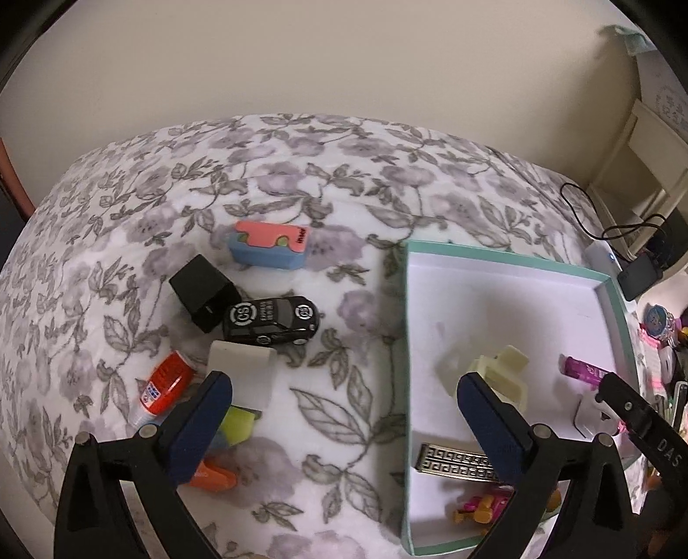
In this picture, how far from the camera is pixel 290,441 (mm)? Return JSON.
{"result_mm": 156}
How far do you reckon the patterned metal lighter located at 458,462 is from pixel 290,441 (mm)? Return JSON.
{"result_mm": 115}
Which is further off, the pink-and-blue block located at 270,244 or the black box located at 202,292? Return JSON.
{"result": "pink-and-blue block"}
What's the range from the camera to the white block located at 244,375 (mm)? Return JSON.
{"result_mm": 153}
